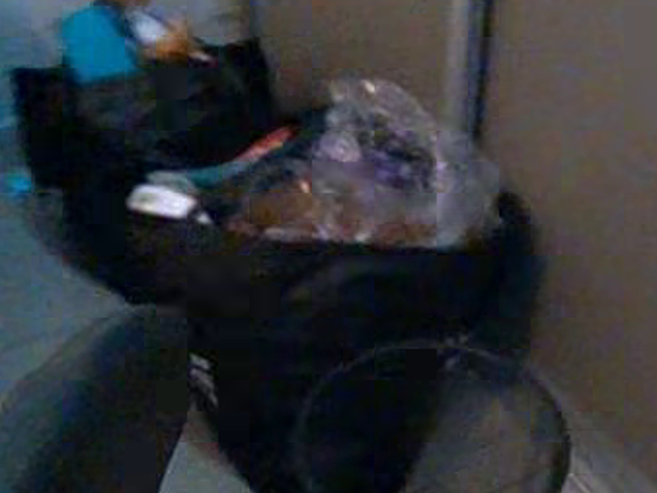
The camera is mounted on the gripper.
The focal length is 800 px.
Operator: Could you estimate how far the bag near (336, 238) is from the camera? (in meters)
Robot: ~0.851 m
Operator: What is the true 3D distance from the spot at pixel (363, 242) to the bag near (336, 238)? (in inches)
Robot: ~1.5 in
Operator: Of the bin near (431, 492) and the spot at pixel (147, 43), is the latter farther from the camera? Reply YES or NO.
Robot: YES
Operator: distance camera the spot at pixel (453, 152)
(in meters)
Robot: ~0.863 m
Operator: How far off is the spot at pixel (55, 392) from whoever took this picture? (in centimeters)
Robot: ~7.7 cm
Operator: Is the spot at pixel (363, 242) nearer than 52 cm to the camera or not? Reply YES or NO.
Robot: NO
